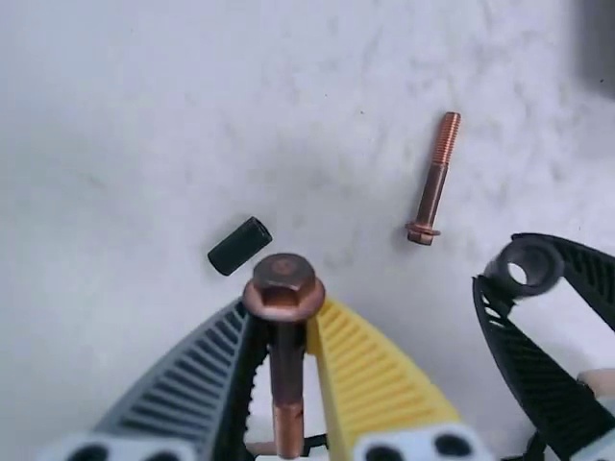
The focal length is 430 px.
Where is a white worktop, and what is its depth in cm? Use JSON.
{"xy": [145, 115], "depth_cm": 24.3}
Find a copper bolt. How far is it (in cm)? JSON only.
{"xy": [282, 287], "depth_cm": 11.6}
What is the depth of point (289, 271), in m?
0.118
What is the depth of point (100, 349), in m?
0.266
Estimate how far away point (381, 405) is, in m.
0.087
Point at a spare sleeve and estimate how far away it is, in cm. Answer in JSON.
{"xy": [239, 245], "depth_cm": 24.4}
